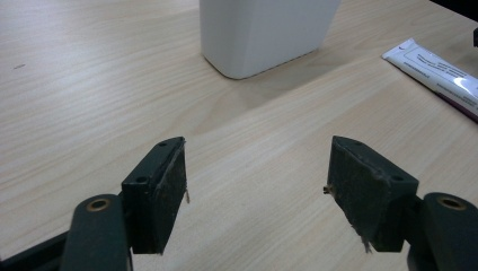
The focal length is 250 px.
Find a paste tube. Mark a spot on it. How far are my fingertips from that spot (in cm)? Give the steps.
Where the fingertips would meet: pixel (259, 151), depth ≈ 11.4 cm
Paste tube: pixel (446, 80), depth ≈ 26.1 cm
Forward = object depth - fingertip depth = 26.1 - 11.4 = 14.7 cm
Right of the fingertips ≈ 21.4 cm
Down from the fingertips ≈ -6.6 cm
Distance = sqrt(forward^2 + right^2 + down^2) = sqrt(14.7^2 + 21.4^2 + (-6.6)^2) = 26.8 cm
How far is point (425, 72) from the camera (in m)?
0.274
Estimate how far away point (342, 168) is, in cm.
8.9
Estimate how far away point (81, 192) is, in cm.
15.8
